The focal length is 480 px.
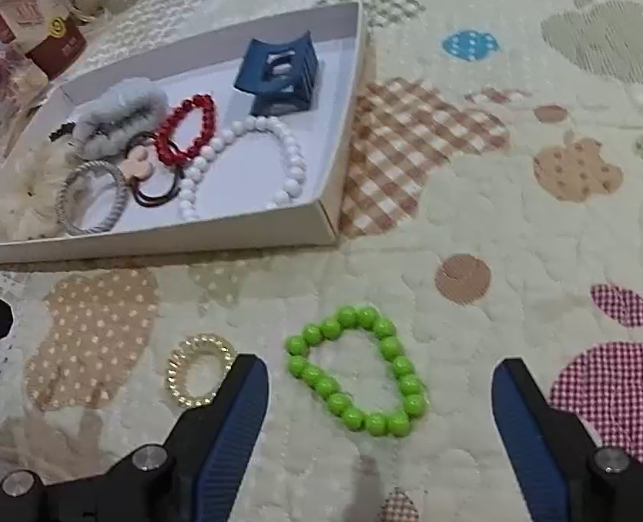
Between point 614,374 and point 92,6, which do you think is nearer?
point 614,374

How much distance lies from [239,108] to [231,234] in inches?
5.27

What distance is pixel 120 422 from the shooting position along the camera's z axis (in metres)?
0.225

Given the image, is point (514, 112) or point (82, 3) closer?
point (514, 112)

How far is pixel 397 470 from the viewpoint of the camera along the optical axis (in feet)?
0.572

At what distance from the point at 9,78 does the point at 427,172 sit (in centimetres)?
53.4

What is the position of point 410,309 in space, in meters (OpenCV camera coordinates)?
(0.040, 0.022, 0.211)

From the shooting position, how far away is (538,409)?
92 mm

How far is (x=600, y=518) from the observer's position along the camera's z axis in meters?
0.062

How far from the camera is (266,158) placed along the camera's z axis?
29.3 cm

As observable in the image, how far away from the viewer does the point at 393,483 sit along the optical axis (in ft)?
0.564

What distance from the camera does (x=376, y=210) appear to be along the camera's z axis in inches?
9.72

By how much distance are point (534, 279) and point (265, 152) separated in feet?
0.600

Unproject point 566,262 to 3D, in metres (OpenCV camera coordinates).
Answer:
(0.113, 0.001, 0.198)

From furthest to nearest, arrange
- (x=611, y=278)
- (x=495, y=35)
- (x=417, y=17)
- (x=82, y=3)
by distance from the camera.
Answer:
1. (x=82, y=3)
2. (x=417, y=17)
3. (x=495, y=35)
4. (x=611, y=278)

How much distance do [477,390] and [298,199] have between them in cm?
14.4

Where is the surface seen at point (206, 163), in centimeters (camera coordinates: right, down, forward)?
(-7.7, -6.4, 30.2)

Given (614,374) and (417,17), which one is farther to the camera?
(417,17)

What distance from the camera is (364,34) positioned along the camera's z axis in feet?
1.023

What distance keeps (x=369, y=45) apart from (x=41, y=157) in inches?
11.36

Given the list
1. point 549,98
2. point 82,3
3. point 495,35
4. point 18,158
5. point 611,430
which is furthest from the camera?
point 82,3

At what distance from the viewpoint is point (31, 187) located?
1.138 ft

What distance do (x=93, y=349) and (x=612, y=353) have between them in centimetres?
27.5
